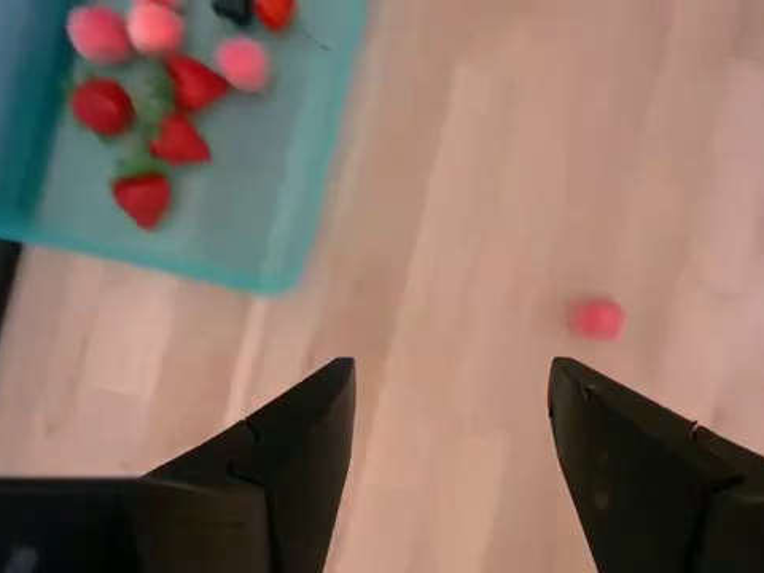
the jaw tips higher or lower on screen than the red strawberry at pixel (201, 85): Lower
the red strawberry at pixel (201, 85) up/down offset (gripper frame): Up 2.7 in
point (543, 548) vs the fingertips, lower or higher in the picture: Lower
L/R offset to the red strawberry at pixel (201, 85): Left 5.4 in
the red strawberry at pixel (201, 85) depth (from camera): 12.2 in
